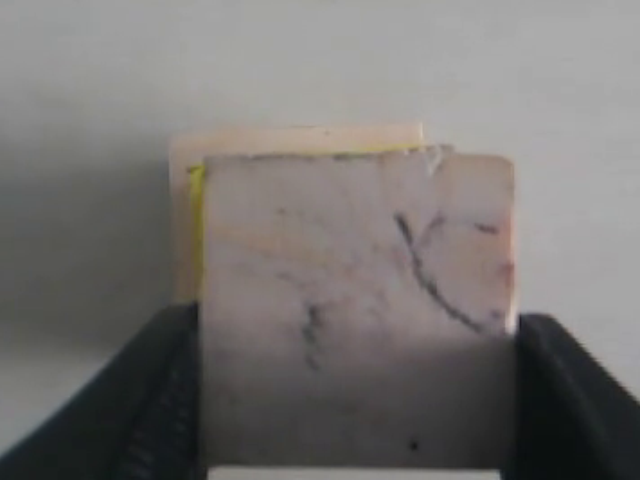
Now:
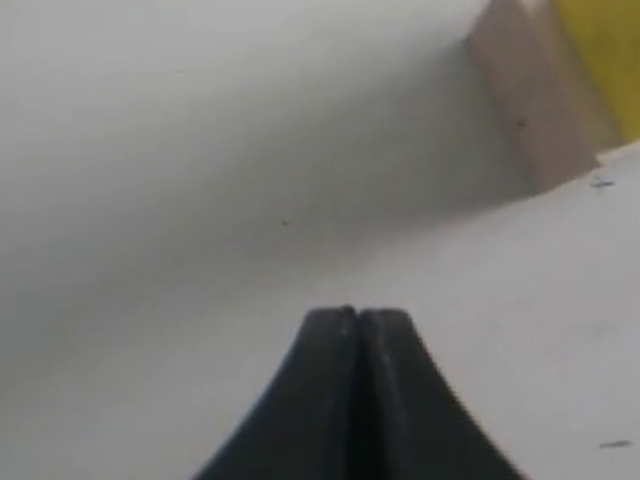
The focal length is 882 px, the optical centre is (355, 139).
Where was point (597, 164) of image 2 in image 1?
hidden
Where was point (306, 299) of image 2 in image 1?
out of view
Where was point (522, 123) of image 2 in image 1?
[188, 283]
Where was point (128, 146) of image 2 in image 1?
out of view
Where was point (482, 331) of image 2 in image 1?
out of view
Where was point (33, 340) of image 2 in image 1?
out of view
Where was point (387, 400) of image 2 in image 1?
on the gripper
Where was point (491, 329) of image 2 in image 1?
out of view
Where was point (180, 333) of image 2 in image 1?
out of view
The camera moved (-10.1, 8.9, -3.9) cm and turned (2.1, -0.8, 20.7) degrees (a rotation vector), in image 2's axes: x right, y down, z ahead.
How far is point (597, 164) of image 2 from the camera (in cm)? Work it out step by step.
In image 1: hidden, so can't triangulate
Estimated depth ≈ 30.6 cm
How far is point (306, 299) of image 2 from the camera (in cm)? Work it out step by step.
In image 1: out of view, so can't triangulate
Estimated depth ≈ 36.4 cm
